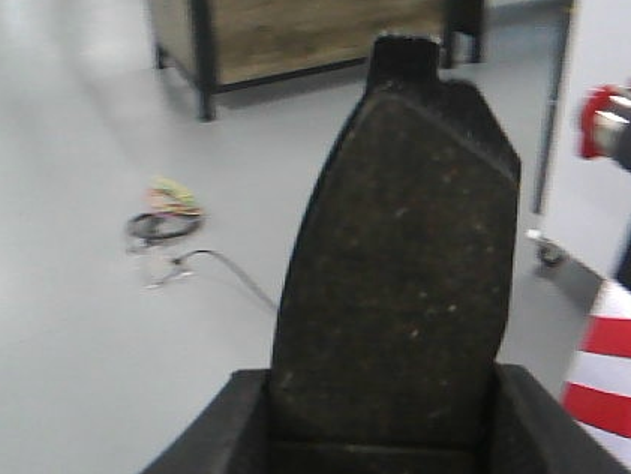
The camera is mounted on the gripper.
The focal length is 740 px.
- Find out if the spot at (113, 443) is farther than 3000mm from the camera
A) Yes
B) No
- B) No
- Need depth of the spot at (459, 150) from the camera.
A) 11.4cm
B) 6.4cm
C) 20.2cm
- A) 11.4cm
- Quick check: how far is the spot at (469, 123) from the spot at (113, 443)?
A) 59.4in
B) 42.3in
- A) 59.4in
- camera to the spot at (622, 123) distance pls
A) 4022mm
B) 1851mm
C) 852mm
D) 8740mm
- C) 852mm
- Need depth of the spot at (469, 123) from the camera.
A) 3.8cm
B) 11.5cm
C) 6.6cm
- B) 11.5cm
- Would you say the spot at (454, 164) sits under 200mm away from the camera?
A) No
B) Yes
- B) Yes
